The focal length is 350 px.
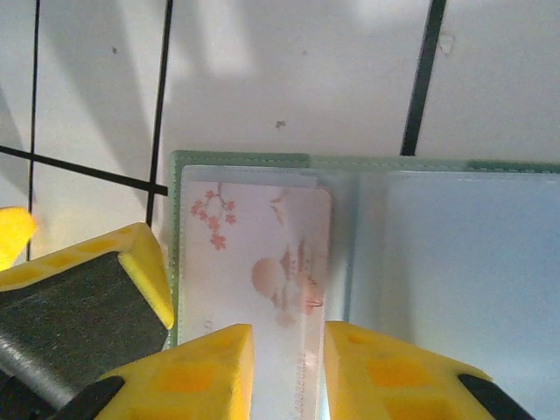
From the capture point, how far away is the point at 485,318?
88 mm

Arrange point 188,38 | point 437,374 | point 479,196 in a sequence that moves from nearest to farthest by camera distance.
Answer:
1. point 437,374
2. point 479,196
3. point 188,38

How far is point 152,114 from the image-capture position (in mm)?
143

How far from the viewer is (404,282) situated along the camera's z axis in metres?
0.097

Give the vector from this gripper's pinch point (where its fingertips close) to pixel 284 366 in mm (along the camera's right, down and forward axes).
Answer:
(0, 18, 25)

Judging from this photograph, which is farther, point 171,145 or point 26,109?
point 26,109

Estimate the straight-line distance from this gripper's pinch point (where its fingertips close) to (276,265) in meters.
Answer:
0.030

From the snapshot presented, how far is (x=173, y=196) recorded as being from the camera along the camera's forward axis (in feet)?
0.460

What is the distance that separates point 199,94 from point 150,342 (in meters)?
0.089

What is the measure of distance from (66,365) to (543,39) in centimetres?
13.9

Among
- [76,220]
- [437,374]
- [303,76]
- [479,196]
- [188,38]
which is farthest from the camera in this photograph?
[76,220]

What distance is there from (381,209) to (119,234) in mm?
88

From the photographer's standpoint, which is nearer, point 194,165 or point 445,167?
point 445,167

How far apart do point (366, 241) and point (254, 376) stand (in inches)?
2.59

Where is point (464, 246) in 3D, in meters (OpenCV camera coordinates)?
(0.048, 0.008, 0.089)

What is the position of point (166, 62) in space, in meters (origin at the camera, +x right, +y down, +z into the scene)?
(-0.045, -0.060, 0.137)

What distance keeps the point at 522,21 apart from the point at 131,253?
119 mm

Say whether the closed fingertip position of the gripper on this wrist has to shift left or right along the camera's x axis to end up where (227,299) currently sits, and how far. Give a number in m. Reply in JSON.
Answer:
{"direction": "left", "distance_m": 0.022}

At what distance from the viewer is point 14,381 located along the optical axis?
0.081 m

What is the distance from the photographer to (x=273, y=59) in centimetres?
11.4

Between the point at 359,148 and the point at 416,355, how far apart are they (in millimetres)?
58

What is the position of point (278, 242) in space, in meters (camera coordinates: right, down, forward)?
(0.000, 0.010, 0.117)

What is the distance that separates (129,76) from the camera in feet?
0.489

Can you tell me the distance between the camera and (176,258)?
0.142 metres

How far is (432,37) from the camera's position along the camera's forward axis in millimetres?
90

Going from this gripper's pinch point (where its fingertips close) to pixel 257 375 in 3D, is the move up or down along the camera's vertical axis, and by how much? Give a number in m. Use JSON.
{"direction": "down", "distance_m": 0.024}
